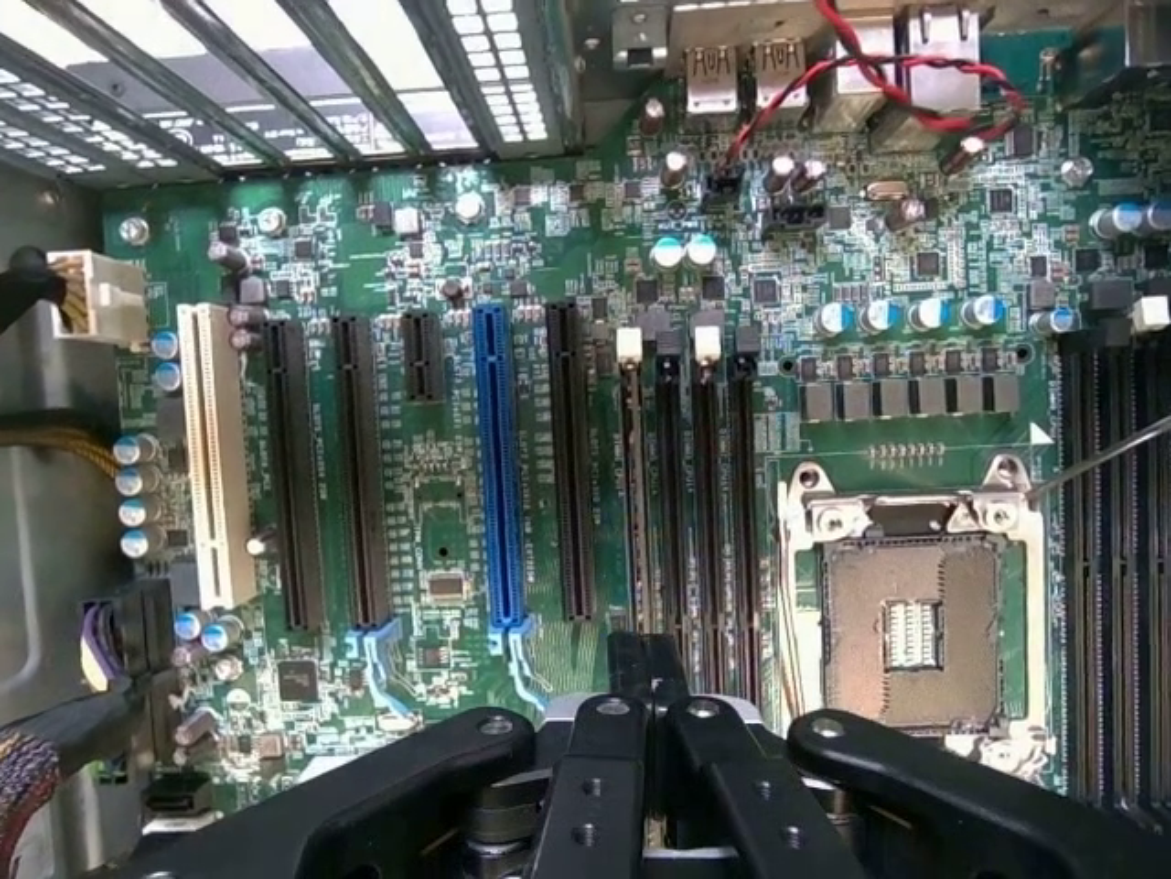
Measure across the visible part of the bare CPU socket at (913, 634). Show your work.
True size ≈ 4.8 cm
Endpoints: (827, 634), (996, 634)
Apparent size = 996 - 827 = 169 px
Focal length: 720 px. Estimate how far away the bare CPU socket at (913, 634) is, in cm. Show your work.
Depth = focal length · true size / apparent size = 720 · 4.8 / 169 = 20.4 cm
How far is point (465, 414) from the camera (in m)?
0.211
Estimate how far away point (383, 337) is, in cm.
21.0
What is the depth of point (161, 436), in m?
0.210
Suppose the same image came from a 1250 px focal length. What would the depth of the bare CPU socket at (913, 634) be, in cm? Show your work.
Depth = focal length · true size / apparent size = 1250 · 4.8 / 169 = 35.5 cm
